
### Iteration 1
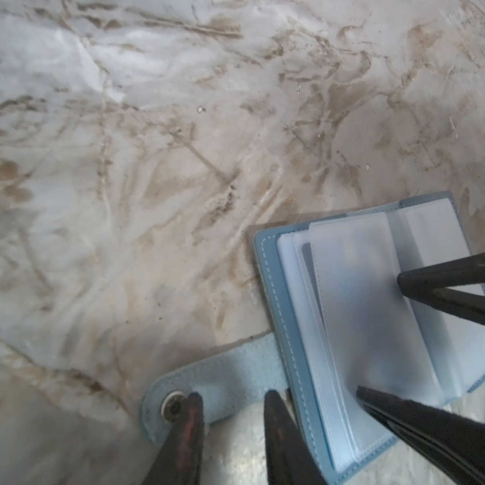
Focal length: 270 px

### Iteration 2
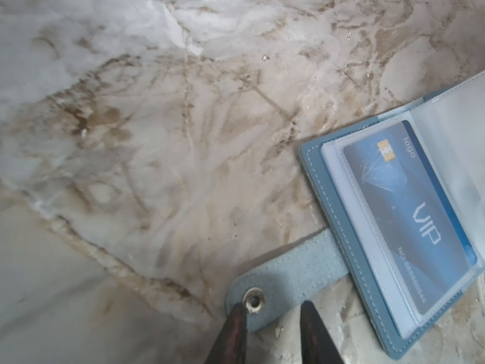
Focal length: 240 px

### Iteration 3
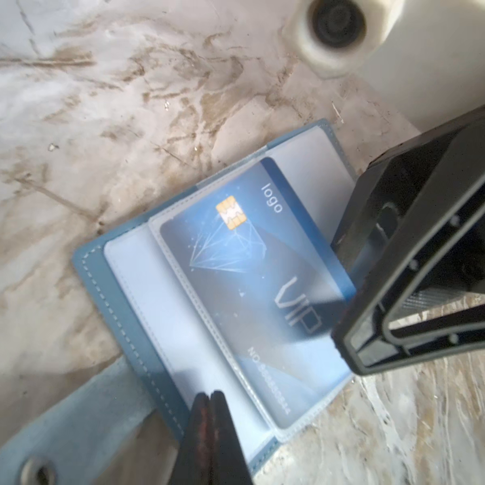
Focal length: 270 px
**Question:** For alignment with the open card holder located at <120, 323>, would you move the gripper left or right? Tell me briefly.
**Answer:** Left for the open card holder located at <120, 323>.

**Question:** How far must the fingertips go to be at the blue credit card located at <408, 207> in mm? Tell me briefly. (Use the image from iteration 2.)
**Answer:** My estimate: 90 millimeters.

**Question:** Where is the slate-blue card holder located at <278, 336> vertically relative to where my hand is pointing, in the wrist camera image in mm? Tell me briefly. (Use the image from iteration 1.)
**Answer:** Shift 9 millimeters up to line up.

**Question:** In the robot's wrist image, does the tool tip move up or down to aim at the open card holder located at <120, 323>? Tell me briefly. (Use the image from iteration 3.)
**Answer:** Up in the wrist-cam view.

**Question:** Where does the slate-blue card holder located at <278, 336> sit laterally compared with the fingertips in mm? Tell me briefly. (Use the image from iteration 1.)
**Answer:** Approximately 20 millimeters to the right.

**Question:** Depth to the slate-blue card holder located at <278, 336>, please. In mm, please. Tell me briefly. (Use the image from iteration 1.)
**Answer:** 113 millimeters or so.

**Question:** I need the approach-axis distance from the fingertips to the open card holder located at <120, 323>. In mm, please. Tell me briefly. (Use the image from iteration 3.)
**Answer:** Close to 18 millimeters.

